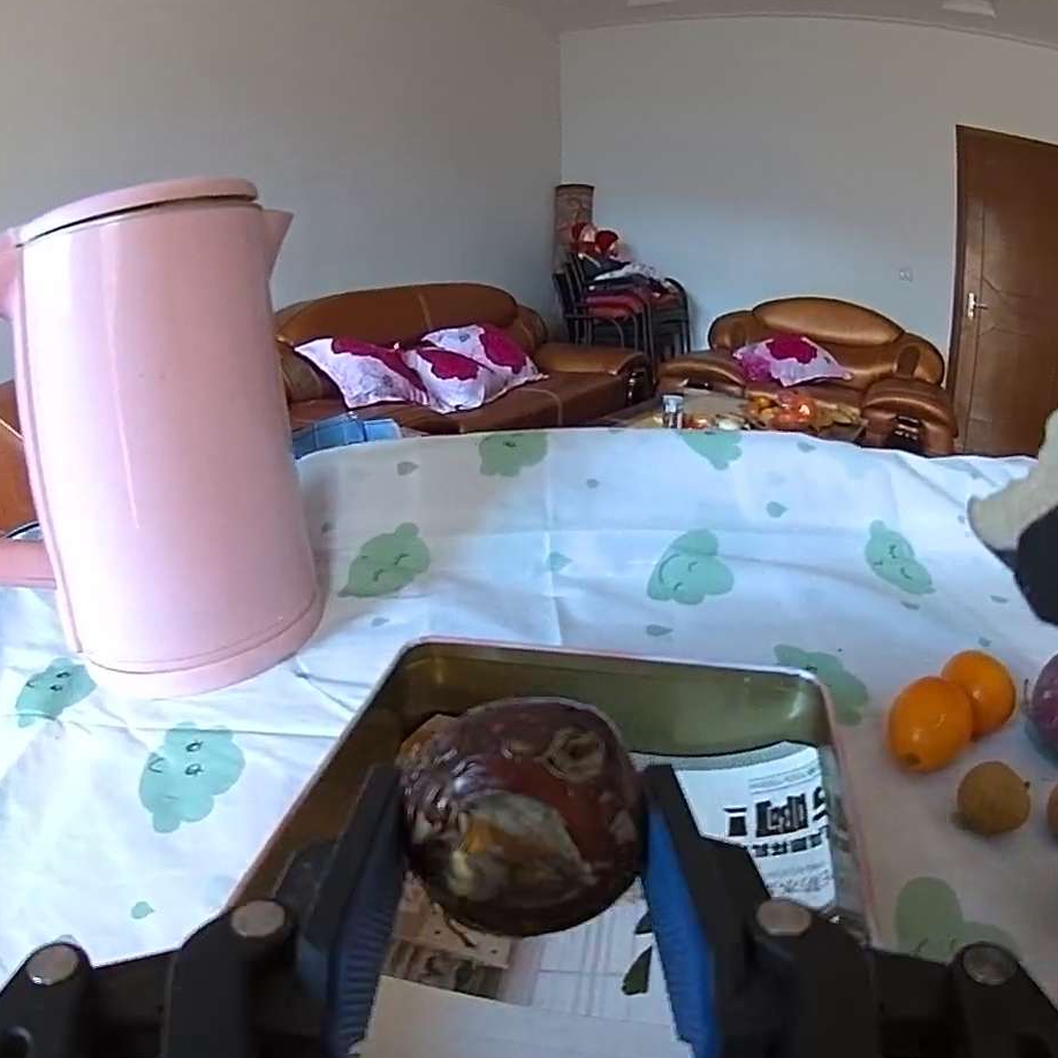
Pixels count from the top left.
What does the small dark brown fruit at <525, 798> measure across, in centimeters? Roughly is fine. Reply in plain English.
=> The span of the small dark brown fruit at <525, 798> from edge to edge is 4cm.
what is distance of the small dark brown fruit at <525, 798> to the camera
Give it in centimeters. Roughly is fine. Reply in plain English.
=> The small dark brown fruit at <525, 798> sits 10cm from the camera.
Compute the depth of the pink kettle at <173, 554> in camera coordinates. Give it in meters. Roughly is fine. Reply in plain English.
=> The distance from the camera to the pink kettle at <173, 554> is 0.29m.
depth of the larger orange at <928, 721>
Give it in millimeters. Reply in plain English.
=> The camera sees the larger orange at <928, 721> at a depth of 233mm.
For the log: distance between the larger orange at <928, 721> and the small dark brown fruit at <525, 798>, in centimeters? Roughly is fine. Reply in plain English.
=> The 3D distance between the larger orange at <928, 721> and the small dark brown fruit at <525, 798> comes to 21cm.
